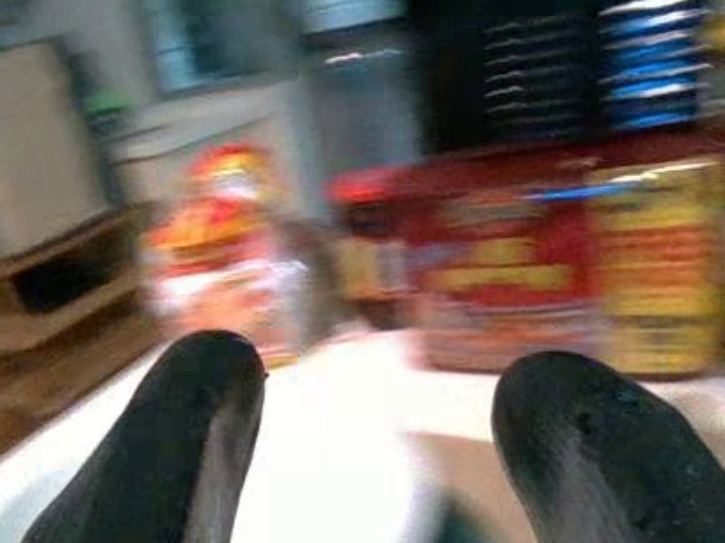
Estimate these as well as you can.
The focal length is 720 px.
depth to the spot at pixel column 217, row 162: 48.6 cm
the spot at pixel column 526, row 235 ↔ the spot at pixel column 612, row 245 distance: 4.3 cm
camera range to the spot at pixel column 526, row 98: 55.5 cm
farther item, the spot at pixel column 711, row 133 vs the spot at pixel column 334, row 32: the spot at pixel column 334, row 32
